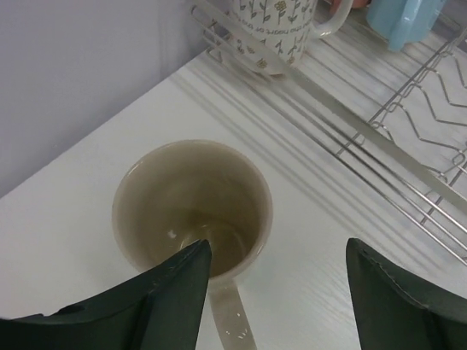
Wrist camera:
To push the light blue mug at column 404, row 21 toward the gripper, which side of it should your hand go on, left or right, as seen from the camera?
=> right
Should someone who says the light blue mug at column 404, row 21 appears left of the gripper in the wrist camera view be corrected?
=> yes
